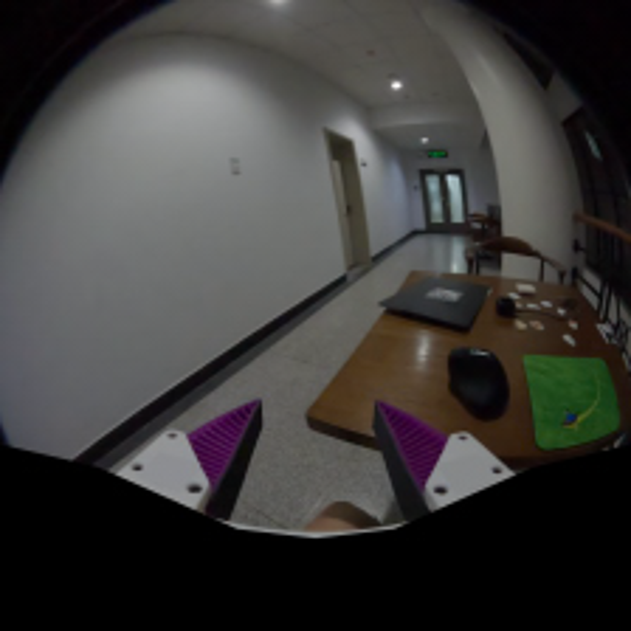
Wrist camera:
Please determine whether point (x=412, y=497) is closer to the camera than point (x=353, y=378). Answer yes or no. yes
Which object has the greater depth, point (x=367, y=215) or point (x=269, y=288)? point (x=367, y=215)
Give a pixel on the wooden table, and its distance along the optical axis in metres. (x=395, y=373), 0.37 m
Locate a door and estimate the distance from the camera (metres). (x=443, y=195), 5.46 m
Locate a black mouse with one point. (x=477, y=381)
